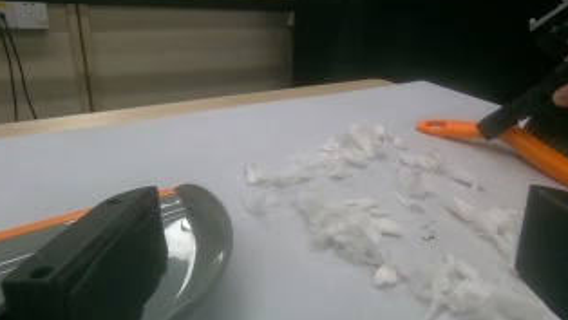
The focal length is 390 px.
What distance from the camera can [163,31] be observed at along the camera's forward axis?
1510mm

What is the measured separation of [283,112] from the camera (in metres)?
0.497

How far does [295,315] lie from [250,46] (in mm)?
1677

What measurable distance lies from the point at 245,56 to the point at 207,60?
18.8cm

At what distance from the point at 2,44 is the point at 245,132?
114.4 centimetres

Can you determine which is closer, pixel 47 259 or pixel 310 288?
pixel 47 259

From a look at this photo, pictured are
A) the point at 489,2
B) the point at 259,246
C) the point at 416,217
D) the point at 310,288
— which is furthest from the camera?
the point at 489,2

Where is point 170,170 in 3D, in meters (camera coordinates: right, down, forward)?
(-0.095, 0.010, 0.338)

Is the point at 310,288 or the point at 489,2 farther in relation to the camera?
the point at 489,2

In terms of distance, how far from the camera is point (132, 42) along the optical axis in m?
1.458

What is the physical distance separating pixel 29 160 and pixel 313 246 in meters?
0.250

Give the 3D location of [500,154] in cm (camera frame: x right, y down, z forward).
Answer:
(24.7, -0.6, 43.7)

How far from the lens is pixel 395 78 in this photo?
1.401 meters

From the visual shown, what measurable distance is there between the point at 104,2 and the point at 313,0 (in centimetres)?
77.9

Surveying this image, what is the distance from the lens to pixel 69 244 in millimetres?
67

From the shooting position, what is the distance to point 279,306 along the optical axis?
0.210 meters

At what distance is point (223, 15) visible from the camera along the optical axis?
1634mm

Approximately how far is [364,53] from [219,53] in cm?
60.3

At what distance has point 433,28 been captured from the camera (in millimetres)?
1221

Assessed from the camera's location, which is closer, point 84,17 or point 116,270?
point 116,270

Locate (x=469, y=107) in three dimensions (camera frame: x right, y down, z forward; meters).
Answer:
(0.290, -0.082, 0.604)

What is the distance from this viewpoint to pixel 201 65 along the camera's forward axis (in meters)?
1.658

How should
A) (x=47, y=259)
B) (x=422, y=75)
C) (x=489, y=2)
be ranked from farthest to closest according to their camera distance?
1. (x=422, y=75)
2. (x=489, y=2)
3. (x=47, y=259)
